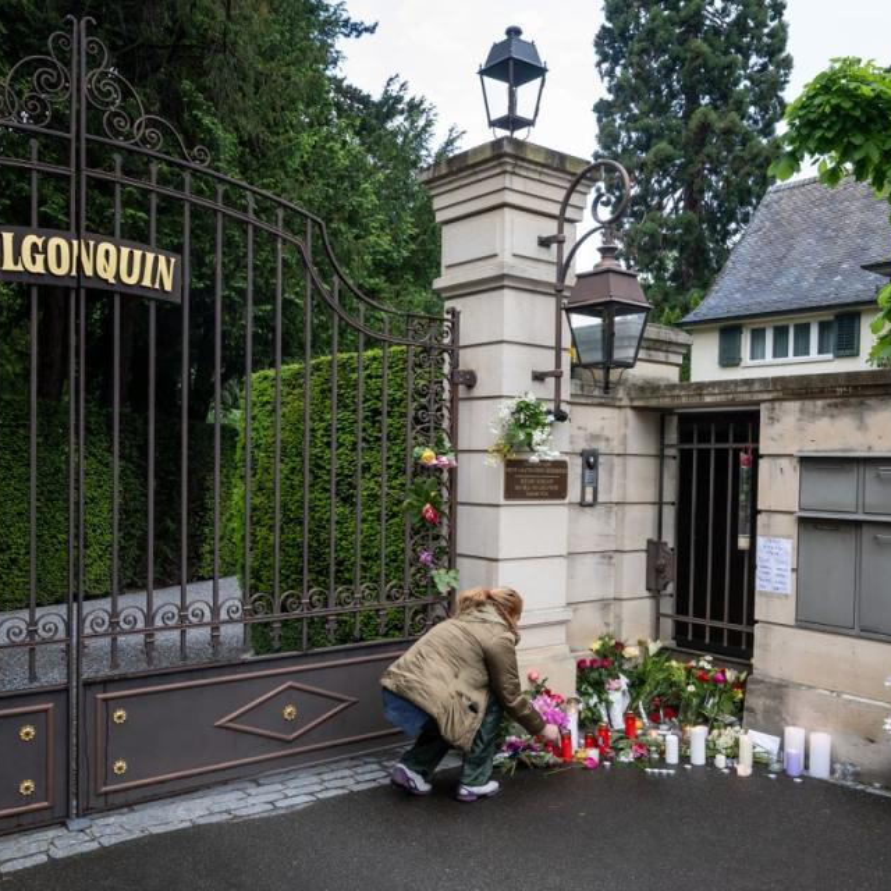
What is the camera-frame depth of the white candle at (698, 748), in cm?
597.3
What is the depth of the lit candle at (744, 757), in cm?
578.1
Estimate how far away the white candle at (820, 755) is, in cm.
575.4
